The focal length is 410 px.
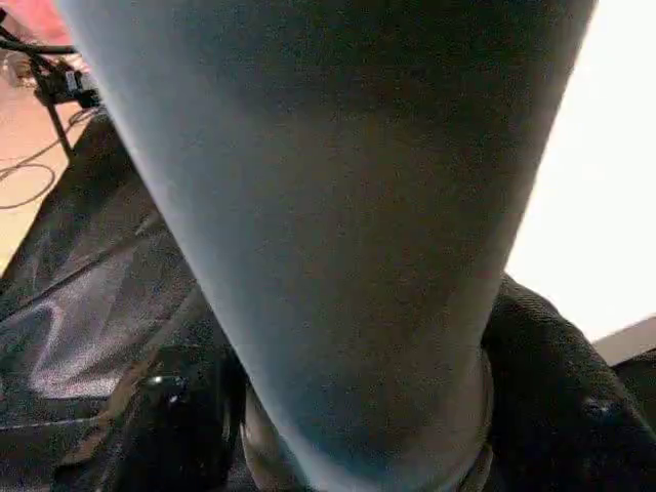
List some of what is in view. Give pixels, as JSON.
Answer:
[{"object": "leg", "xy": [338, 236]}]

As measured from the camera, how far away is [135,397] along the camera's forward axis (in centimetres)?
6.1

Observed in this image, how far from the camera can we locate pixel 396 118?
0.040 metres

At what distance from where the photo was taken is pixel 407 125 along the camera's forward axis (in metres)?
0.041

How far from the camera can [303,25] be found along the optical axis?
36 millimetres

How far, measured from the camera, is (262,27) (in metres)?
0.036

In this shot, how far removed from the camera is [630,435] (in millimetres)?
56
